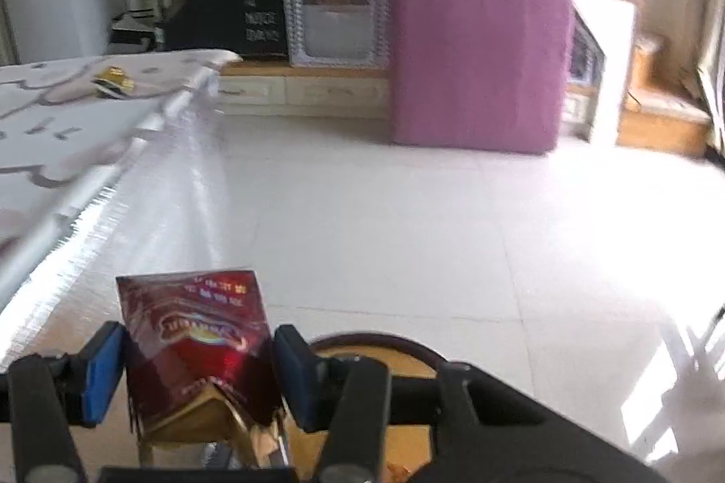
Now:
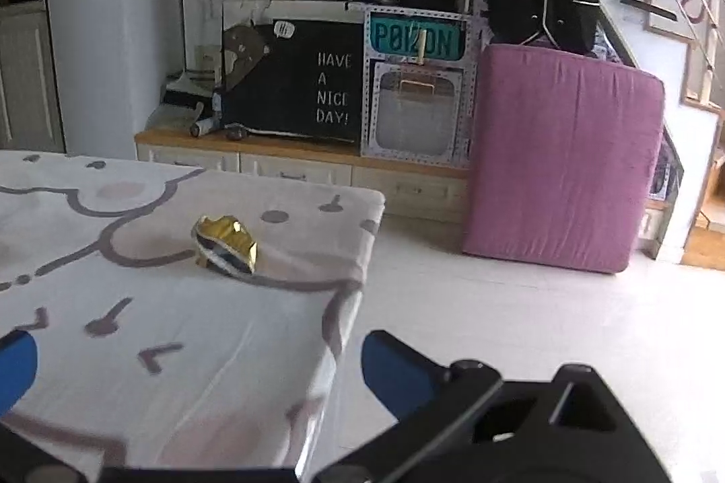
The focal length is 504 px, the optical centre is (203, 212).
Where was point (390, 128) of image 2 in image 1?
[315, 39]
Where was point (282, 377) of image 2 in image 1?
[130, 128]
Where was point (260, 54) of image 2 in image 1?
out of view
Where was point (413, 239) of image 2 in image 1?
[348, 136]
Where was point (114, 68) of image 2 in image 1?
[62, 17]
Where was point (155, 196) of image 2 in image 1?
[75, 73]
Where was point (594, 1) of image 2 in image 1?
out of view
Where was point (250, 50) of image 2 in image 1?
out of view
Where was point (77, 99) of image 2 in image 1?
[32, 49]
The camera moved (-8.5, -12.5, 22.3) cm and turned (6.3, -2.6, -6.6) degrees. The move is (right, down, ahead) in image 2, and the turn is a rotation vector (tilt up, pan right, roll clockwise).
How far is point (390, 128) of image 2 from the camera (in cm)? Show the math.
In image 1: (315, 39)
Lens distortion: too large to triangulate
Depth: about 182.5 cm
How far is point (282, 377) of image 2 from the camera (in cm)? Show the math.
In image 1: (130, 128)
Lens distortion: too large to triangulate
Depth: about 26.2 cm
